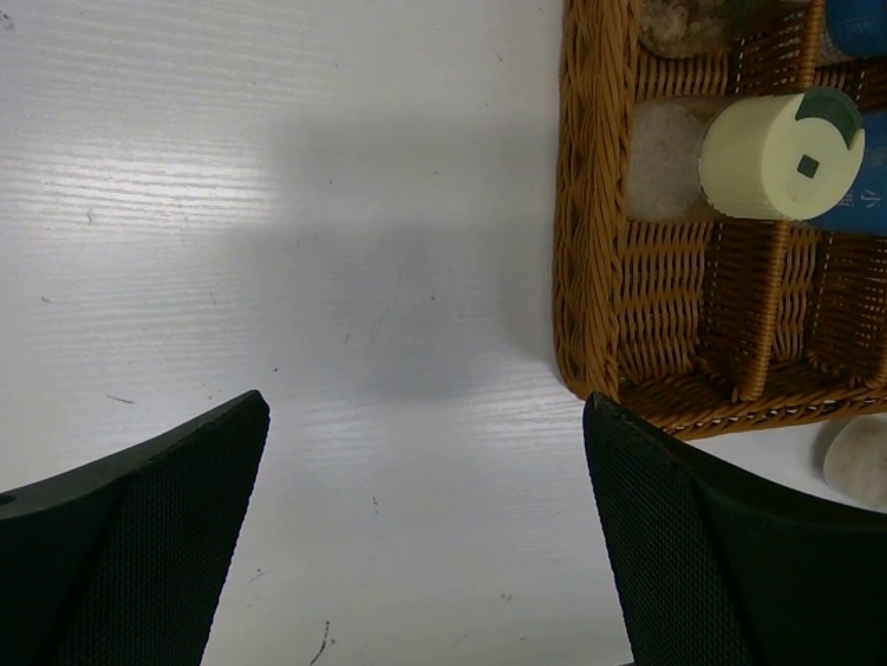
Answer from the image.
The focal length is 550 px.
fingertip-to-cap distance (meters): 0.159
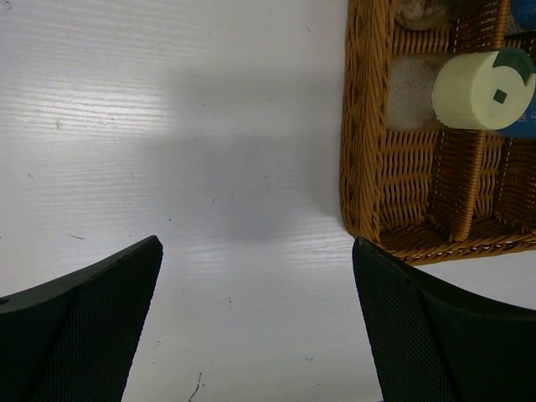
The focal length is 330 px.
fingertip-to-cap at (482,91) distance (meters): 0.161
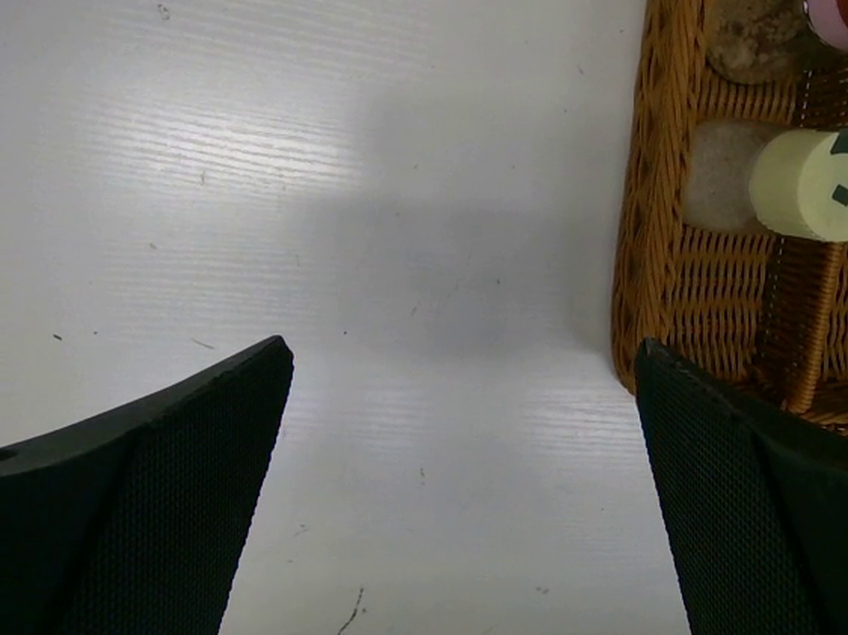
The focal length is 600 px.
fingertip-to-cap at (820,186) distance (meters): 0.177
